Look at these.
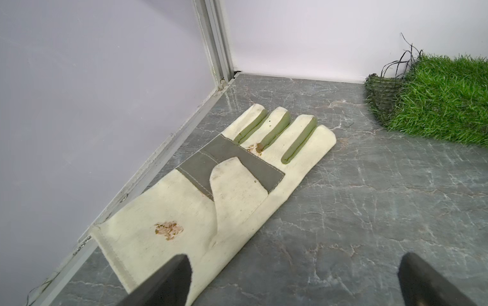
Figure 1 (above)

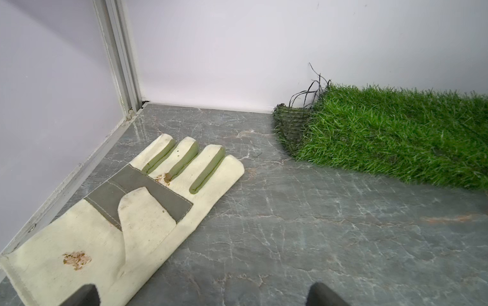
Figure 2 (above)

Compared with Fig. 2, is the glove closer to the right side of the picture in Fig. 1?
yes

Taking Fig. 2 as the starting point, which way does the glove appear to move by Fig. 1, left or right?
right

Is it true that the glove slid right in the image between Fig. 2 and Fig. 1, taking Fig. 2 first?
yes

